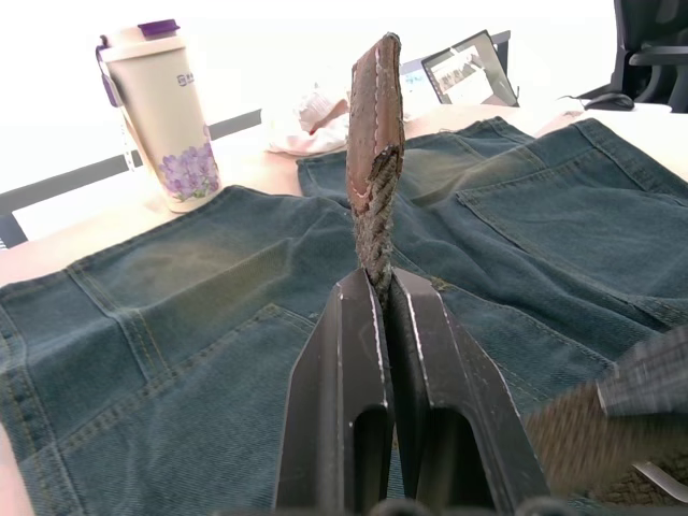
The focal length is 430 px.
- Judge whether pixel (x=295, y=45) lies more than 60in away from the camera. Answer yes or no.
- No
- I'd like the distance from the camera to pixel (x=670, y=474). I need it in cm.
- 14.5cm
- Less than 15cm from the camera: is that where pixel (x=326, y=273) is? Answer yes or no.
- No
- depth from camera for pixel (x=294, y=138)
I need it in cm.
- 55.6cm
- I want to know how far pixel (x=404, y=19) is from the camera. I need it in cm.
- 102.6cm
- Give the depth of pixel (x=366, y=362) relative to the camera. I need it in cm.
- 6.3cm
